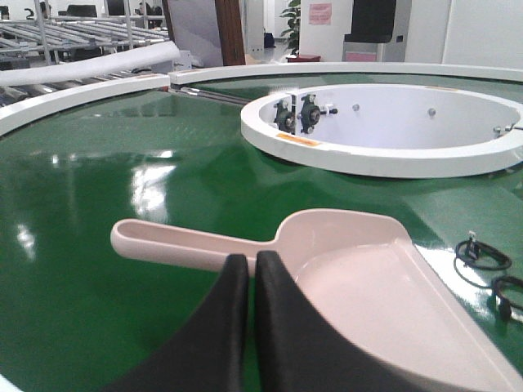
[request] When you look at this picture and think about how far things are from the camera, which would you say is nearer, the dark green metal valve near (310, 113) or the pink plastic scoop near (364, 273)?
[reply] the pink plastic scoop
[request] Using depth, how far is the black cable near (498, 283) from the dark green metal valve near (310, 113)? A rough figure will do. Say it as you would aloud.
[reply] seventy-four centimetres
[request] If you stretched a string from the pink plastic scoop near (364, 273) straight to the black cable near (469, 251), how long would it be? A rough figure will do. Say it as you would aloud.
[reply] twelve centimetres
